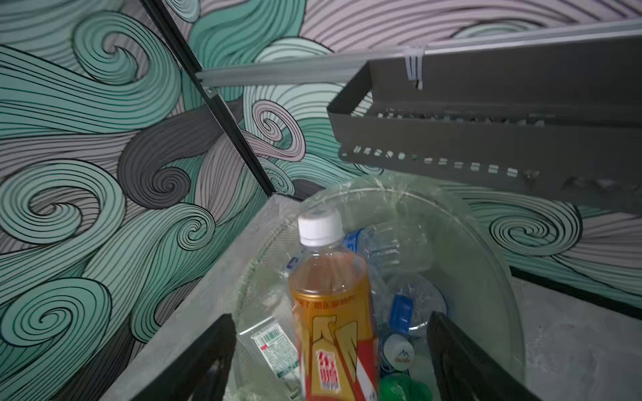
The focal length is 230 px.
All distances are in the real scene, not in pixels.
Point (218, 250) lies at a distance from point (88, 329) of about 12.3 inches.
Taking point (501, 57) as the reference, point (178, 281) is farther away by 16.8 inches.
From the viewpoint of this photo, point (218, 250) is 29.0 inches away.
